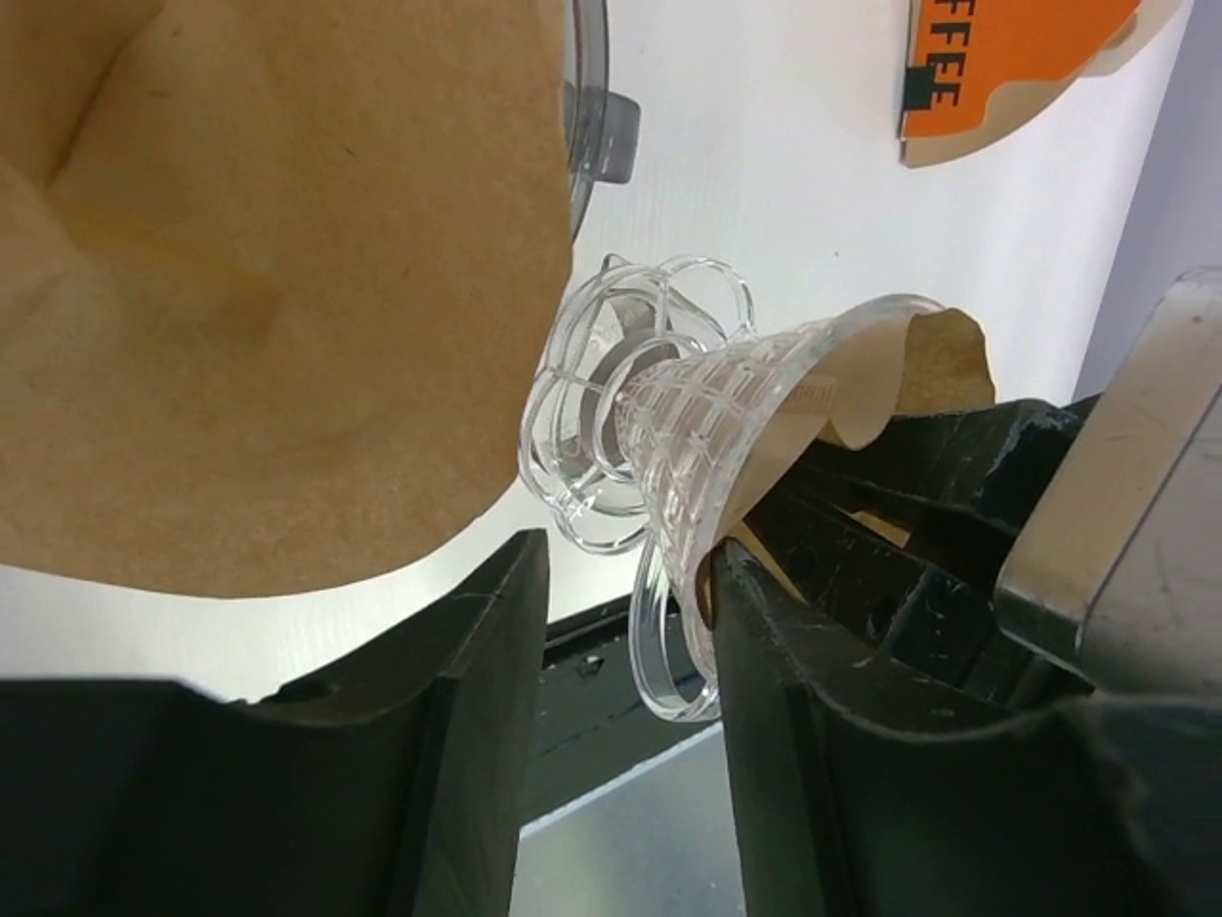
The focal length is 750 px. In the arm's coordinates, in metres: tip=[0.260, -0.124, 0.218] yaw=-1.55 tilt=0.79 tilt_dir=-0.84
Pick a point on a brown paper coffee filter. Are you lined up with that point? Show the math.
Brown paper coffee filter: at (287, 220)
Spot straight below the gripper: (323, 358)
Offset right in the image ≈ -0.052 m
Offset up in the image ≈ 0.066 m
Image right, in the arm's axes = (cos(yaw), sin(yaw)) = (cos(-1.55), sin(-1.55)) = (0.021, -1.000)
Image up, in the arm's axes = (-sin(yaw), cos(yaw)) = (1.000, 0.021)
Move = offset right × image right + offset up × image up = -0.052 × (0.021, -1.000) + 0.066 × (1.000, 0.021) = (0.065, 0.053) m
Goal = tip + move = (0.260, -0.124) + (0.065, 0.053) = (0.325, -0.071) m
Distance to move = √(0.065² + 0.053²) = 0.084 m
Lined up (within 0.02 m)? 0.084 ≥ 0.02, so no
